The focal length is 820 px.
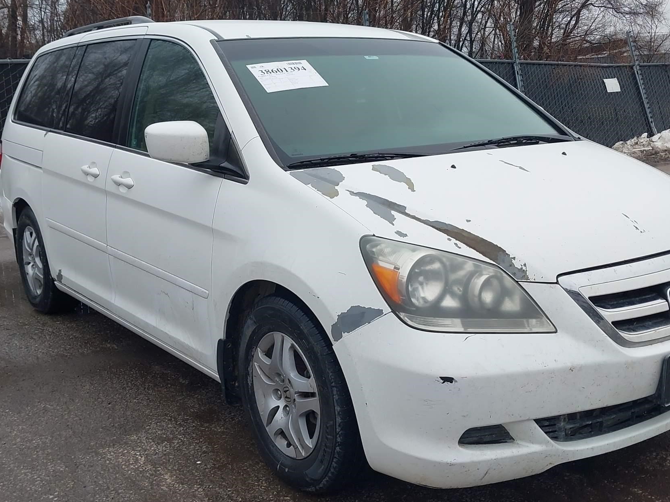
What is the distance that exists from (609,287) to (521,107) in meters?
1.72

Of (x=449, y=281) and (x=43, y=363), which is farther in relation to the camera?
(x=43, y=363)

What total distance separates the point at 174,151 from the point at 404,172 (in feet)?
2.93

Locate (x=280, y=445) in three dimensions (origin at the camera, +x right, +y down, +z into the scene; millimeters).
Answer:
(-196, 710, 2996)

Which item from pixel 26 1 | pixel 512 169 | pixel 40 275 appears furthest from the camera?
pixel 26 1

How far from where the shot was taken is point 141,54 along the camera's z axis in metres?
4.05

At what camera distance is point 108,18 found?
431 inches

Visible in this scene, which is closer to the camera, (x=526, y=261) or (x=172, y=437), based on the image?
(x=526, y=261)

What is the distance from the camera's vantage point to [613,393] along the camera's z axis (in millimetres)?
2503

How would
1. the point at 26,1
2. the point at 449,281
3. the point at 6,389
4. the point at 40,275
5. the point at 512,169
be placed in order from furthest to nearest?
the point at 26,1 → the point at 40,275 → the point at 6,389 → the point at 512,169 → the point at 449,281

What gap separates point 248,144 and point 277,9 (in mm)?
17803

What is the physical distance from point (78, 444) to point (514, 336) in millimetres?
1984

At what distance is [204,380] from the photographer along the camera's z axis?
414 centimetres

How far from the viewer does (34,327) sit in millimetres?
5126

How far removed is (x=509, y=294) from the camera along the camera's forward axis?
8.14 feet

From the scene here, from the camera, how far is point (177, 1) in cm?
1089

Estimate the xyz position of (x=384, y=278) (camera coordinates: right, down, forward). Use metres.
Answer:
(0.15, 0.08, 2.51)

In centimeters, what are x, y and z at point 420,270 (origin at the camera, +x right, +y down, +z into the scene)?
(26, 6, 250)

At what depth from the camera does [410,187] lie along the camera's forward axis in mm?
2866

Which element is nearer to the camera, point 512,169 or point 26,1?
point 512,169

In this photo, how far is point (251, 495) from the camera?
2.99m

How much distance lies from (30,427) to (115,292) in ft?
2.45

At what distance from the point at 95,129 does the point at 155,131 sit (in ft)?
4.11
